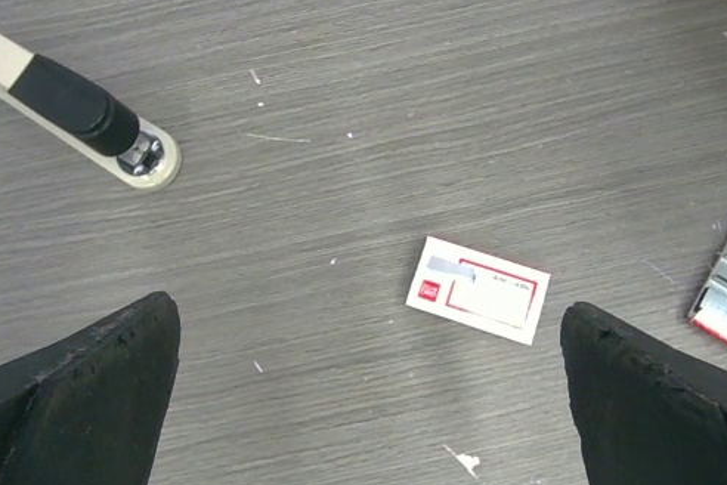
Question: Need to know: does aligning with the cream-and-black stapler require a leftward move of the jaws?
[A] Yes
[B] No
Answer: [A] Yes

Question: How far does the camera sit from the cream-and-black stapler?
[A] 50.6 centimetres
[B] 31.0 centimetres
[C] 82.6 centimetres
Answer: [B] 31.0 centimetres

